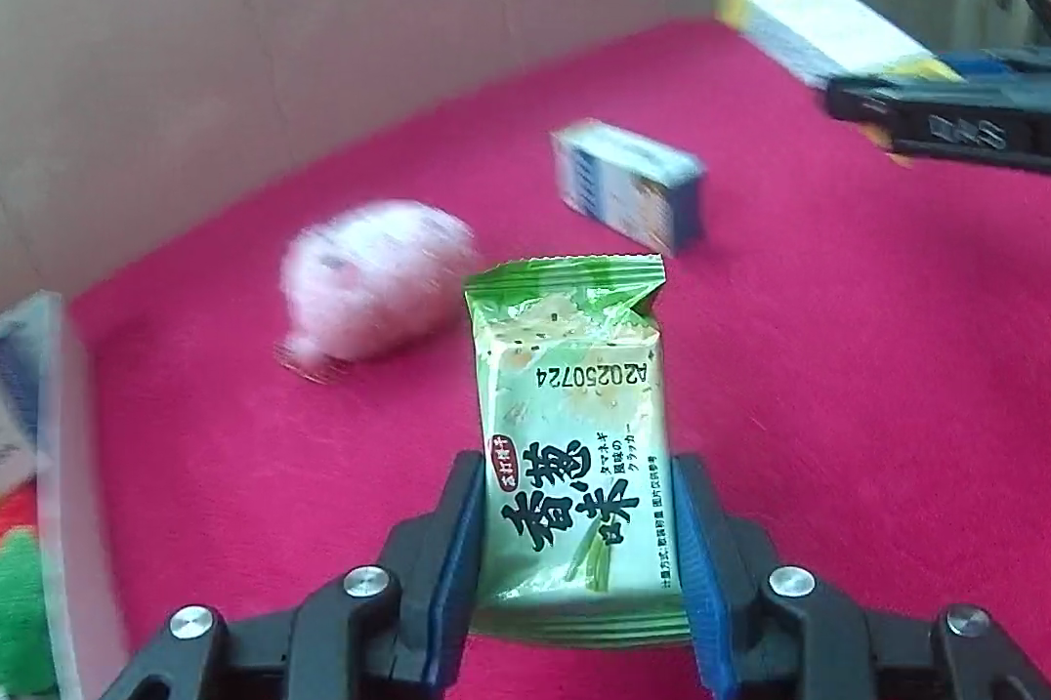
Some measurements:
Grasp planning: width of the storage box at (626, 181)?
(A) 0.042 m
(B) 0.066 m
A

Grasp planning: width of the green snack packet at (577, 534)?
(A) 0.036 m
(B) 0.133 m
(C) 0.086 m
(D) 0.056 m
A

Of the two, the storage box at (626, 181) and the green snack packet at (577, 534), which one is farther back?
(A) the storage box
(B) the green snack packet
A

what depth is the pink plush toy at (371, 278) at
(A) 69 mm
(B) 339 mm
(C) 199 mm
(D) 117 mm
C

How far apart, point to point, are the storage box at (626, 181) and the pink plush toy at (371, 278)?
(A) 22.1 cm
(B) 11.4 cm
B

